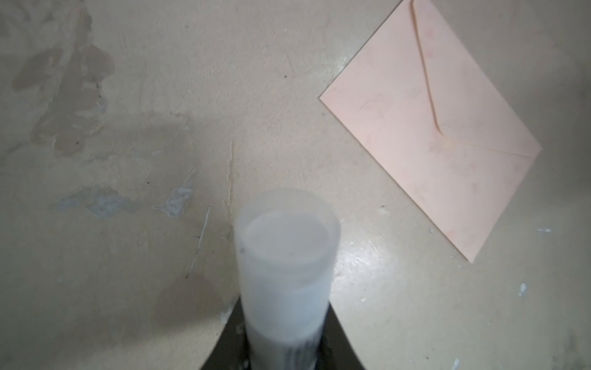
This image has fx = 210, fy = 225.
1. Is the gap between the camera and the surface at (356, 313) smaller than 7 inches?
yes
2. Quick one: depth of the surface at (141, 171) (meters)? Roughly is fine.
0.12 meters, roughly.
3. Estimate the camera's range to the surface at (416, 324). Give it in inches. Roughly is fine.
Estimated at 6 inches.
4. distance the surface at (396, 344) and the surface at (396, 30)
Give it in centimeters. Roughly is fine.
I get 21 centimeters.
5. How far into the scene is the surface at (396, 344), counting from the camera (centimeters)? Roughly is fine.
Maybe 14 centimeters.
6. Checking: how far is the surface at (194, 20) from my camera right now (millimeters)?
126 millimeters.
